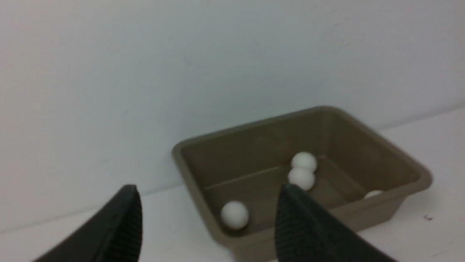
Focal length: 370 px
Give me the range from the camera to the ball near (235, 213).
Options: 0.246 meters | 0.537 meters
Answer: 0.537 meters
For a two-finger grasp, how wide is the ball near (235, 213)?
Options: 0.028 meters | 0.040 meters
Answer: 0.040 meters
